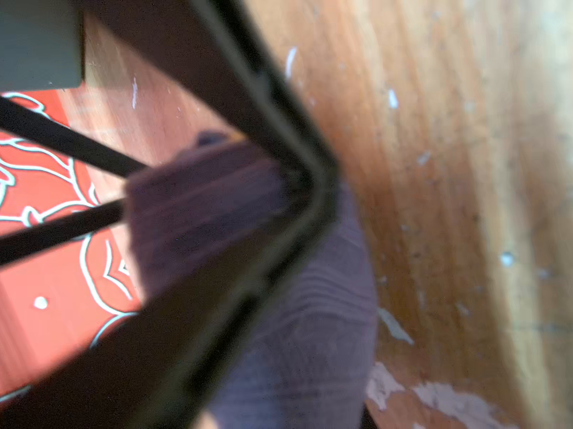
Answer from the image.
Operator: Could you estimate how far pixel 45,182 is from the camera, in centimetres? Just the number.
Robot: 47.8
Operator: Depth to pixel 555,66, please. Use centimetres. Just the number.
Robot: 3.8
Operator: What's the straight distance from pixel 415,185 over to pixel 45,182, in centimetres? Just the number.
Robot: 64.7
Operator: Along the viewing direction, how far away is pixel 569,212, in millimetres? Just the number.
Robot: 42
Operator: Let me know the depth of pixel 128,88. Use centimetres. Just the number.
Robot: 18.7
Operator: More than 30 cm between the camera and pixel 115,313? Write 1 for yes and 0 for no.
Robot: 1
